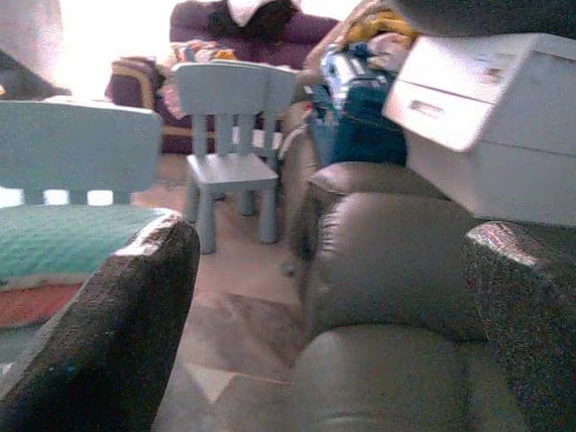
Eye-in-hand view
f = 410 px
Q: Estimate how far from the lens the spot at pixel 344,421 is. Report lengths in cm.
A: roughly 52.3 centimetres
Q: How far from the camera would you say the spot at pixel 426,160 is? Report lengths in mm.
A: roughly 914 millimetres
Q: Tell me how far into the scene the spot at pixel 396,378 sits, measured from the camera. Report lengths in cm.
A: roughly 57.6 centimetres
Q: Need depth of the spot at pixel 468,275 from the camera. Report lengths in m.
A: roughly 0.101 metres
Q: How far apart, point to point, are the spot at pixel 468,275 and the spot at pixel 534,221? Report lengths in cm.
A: roughly 78.5 centimetres
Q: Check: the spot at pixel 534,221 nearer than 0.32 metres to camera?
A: no
